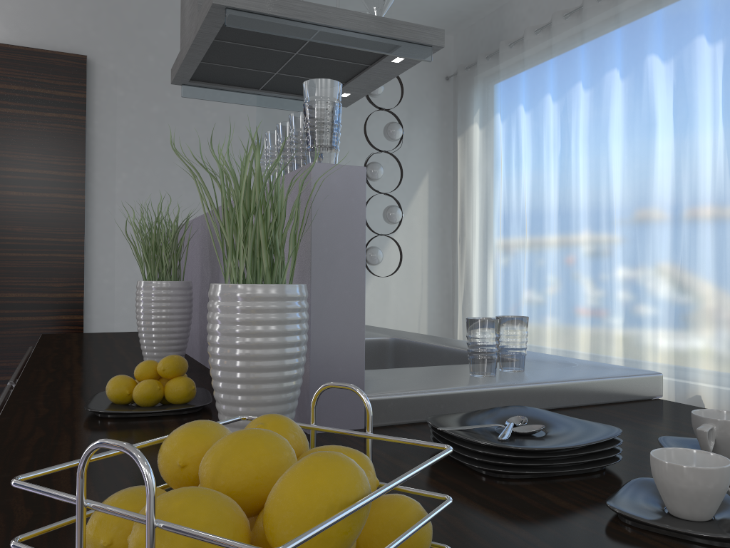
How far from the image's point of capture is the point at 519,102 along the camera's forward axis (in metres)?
5.21

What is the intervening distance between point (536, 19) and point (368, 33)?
3258mm

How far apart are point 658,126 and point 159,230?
344cm

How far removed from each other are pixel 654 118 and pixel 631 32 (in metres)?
0.60

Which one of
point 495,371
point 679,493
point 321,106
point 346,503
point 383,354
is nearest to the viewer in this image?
point 346,503

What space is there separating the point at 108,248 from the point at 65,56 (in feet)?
3.97

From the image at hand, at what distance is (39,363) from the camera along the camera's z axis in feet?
6.10

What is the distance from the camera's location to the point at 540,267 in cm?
492

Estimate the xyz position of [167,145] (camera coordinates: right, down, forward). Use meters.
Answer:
(-1.32, -0.85, 4.22)

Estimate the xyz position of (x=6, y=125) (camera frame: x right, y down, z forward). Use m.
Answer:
(-2.14, -0.89, 3.77)

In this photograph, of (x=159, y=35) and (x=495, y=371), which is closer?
(x=495, y=371)

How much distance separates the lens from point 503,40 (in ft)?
18.0

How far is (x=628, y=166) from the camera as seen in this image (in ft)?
13.4

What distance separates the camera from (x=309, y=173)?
3.43ft

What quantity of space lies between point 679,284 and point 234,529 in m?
3.96

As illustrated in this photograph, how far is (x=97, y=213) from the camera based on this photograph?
159 inches

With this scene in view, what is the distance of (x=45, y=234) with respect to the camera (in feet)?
12.7

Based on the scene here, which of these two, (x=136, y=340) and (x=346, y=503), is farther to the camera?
(x=136, y=340)

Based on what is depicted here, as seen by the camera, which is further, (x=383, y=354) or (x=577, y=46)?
(x=577, y=46)

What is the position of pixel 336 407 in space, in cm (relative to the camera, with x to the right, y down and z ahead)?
(-5, 22, 106)

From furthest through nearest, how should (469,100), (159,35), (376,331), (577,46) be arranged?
(469,100)
(577,46)
(159,35)
(376,331)

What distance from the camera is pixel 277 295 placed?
88 centimetres

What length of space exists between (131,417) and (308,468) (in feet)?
3.02
